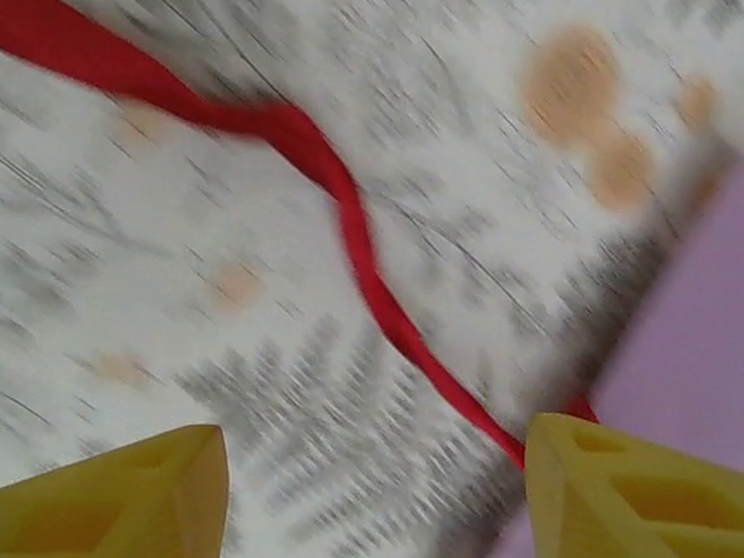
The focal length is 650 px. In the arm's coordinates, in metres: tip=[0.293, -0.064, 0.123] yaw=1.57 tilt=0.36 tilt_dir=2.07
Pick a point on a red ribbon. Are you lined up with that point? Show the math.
Red ribbon: pixel (29, 24)
Going straight down, the gripper lands at: (246, 226)
Error right in the picture ≈ -0.053 m
Error up in the picture ≈ 0.060 m
Picture right, in the arm's axes = (cos(yaw), sin(yaw)) = (cos(1.57), sin(1.57)) = (0.001, 1.000)
Picture up, in the arm's axes = (-sin(yaw), cos(yaw)) = (-1.000, 0.001)
Move = error right * picture right + error up * picture up = -0.053 * (0.001, 1.000) + 0.060 * (-1.000, 0.001) = (-0.060, -0.053) m
Target = tip + move = (0.293, -0.064) + (-0.060, -0.053) = (0.233, -0.117) m
Distance to move = sqrt((-0.060)^2 + (-0.053)^2) = 0.080 m
Lined up (within 0.02 m)? 0.080 >= 0.02, so no
